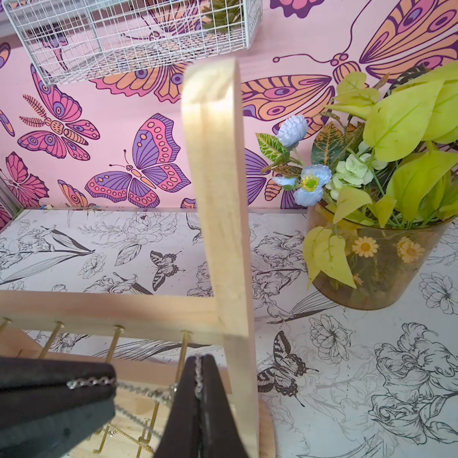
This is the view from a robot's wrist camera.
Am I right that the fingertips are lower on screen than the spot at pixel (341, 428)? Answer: no
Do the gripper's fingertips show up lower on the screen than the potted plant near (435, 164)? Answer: yes
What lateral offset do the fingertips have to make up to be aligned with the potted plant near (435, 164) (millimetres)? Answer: right by 236 millimetres
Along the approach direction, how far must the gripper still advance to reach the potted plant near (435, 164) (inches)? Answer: approximately 7.7 inches
